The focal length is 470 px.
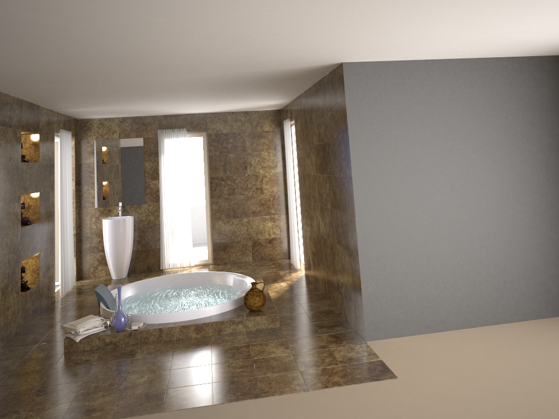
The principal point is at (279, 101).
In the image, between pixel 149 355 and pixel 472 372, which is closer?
pixel 472 372

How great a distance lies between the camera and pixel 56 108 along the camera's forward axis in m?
6.31

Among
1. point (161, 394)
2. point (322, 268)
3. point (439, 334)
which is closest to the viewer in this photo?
point (161, 394)

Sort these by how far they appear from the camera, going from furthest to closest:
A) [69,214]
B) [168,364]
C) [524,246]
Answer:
[69,214] > [524,246] > [168,364]

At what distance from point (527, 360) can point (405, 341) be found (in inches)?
37.1

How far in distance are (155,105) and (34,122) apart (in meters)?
1.52

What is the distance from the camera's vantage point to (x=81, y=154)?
24.9 ft

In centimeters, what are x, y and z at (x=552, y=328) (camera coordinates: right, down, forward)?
(241, 201, 417)

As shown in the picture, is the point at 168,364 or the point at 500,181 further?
the point at 500,181

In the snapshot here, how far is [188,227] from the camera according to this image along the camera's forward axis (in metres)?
7.65

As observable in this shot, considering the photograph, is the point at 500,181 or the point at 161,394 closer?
the point at 161,394

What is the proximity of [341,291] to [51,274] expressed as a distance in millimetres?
3789

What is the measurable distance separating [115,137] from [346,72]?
4742 mm

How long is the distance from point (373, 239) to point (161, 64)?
2.44 metres

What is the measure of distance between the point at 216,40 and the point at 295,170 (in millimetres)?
4801

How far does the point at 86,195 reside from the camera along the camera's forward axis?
7530 millimetres

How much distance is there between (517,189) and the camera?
4.53 m

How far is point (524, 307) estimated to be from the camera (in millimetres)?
4389

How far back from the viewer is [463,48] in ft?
13.8

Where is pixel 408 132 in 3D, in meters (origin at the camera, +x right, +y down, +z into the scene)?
(1.21, 0.30, 4.45)

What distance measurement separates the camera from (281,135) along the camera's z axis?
26.7 ft

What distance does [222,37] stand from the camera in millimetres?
3314

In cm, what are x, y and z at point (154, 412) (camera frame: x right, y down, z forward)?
(-84, 209, 317)
